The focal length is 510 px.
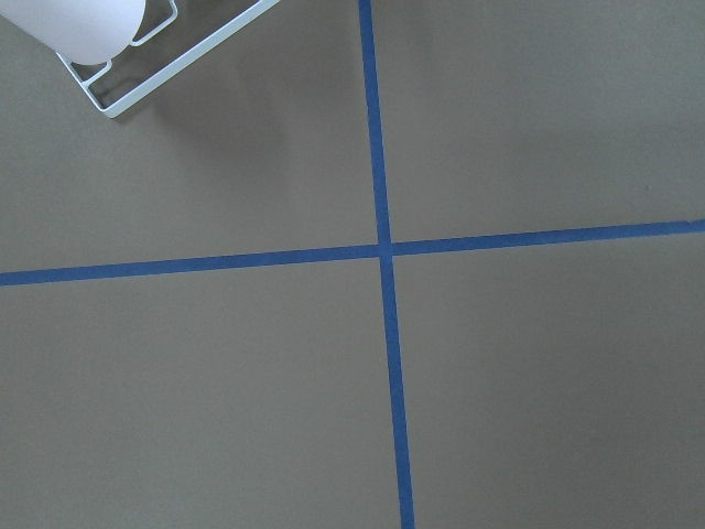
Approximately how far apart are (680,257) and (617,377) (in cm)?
10.3

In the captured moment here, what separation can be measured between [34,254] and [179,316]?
0.121m

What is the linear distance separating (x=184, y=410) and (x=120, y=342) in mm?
70

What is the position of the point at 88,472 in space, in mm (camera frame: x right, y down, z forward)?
(-195, 151, 378)

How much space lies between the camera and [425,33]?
40.0 centimetres

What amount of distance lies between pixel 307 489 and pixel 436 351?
139 mm

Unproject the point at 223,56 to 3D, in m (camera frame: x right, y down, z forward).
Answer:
(-0.101, -0.165, 0.400)

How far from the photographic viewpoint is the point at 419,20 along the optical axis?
1.316ft

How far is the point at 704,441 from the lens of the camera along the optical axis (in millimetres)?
376

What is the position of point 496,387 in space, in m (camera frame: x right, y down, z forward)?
(0.106, 0.089, 0.380)

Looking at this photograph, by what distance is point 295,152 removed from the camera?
394 millimetres

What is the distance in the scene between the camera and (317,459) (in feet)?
1.237

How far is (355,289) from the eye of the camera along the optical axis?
0.386 m

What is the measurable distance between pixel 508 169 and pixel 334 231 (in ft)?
0.464

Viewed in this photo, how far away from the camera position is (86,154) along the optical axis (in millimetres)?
395

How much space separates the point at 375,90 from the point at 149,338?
255 millimetres

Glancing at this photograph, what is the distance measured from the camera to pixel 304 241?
0.389 m

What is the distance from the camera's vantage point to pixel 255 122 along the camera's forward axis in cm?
39.6
